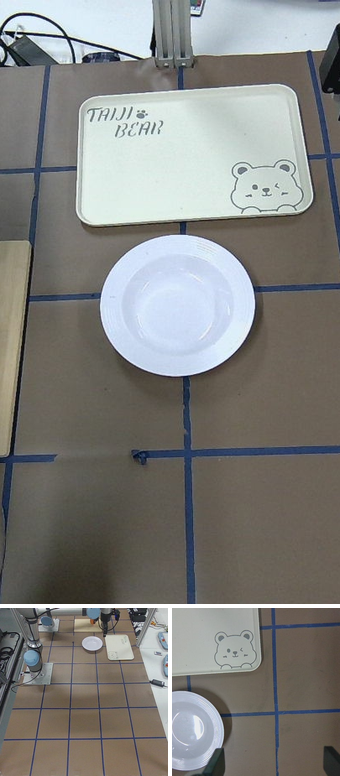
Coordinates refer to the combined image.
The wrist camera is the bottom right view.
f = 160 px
how much do we shift the wrist sideways to center the fingers on the tray located at (201, 639)
(in inches)
6.9 inches left
How far away along the pointing direction is the tray located at (201, 639) from the gripper fingertips? (in inches)
Roughly 12.0 inches
quick check: the plate located at (183, 730) left or right of the tool tip
Left
